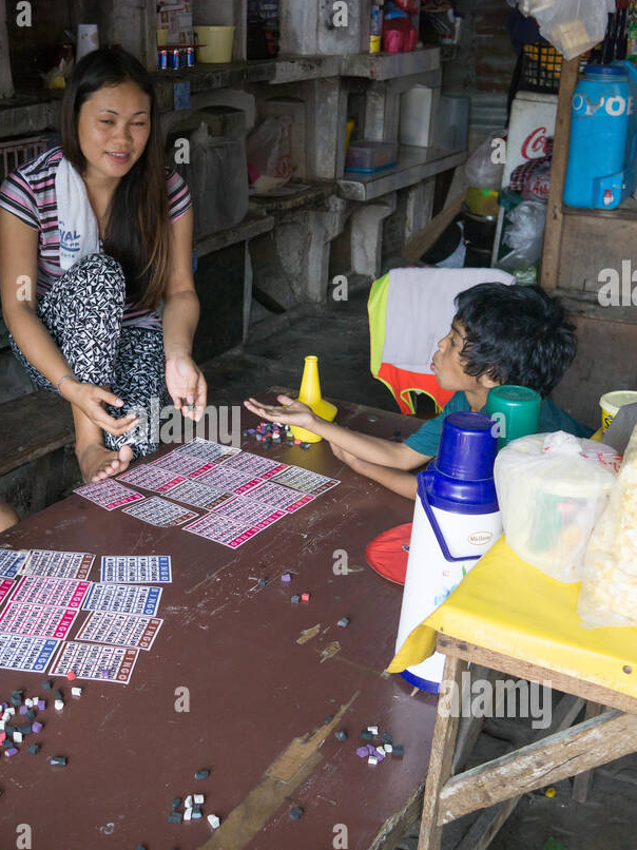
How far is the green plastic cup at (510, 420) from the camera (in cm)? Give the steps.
Edges: (502, 385), (502, 448)
Physical span ≈ 10.5 cm
Span in pixels = 448 − 385 = 63 px
Focal length ≈ 1020 px
Distance from the camera = focal length × physical span ÷ span in pixels = 1020 × 10.5 ÷ 63 = 170.0 cm
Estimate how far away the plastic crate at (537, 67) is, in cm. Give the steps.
Edges: (540, 41), (540, 92)
Physical span ≈ 29.9 cm
Span in pixels = 92 − 41 = 51 px
Distance from the camera = focal length × physical span ÷ span in pixels = 1020 × 29.9 ÷ 51 = 598.0 cm
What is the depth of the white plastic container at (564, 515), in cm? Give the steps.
Edges: (596, 440), (548, 576)
Physical span ≈ 19.3 cm
Span in pixels = √((596 − 548)² + (576 − 440)²) = 144 px
Distance from the camera = focal length × physical span ÷ span in pixels = 1020 × 19.3 ÷ 144 = 136.7 cm
